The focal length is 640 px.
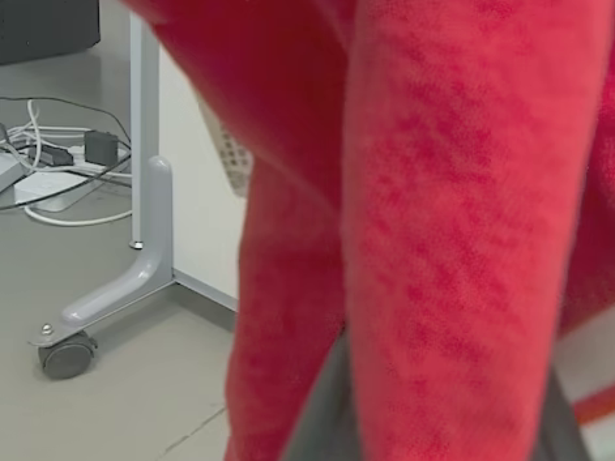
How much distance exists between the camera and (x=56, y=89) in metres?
1.858

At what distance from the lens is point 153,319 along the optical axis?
1.009m

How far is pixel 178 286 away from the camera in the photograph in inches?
42.55

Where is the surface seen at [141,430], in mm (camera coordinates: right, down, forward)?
(-191, 235, 824)

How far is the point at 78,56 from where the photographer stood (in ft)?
7.022

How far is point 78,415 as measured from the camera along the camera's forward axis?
0.842 meters

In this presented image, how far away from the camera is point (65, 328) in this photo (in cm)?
87.9

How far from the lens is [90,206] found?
1.292m

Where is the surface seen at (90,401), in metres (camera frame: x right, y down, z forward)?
(-0.260, 0.208, 0.865)

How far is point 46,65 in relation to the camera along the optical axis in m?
2.044

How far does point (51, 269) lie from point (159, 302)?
19.4 centimetres

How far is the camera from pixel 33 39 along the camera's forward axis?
2.035 metres

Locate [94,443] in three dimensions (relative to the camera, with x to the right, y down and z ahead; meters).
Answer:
(-0.238, 0.243, 0.808)
